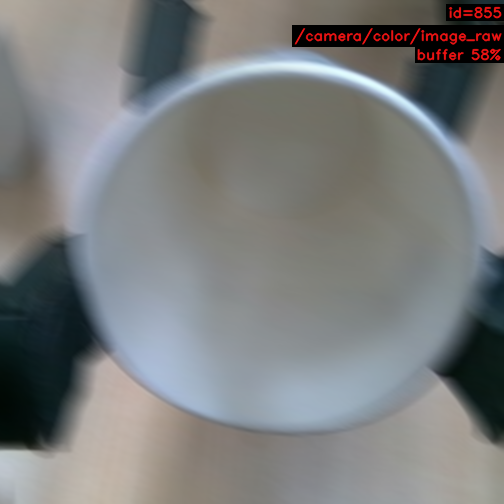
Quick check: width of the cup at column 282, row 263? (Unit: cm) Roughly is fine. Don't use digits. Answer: seven centimetres
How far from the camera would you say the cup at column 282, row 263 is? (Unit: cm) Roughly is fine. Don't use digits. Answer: thirteen centimetres
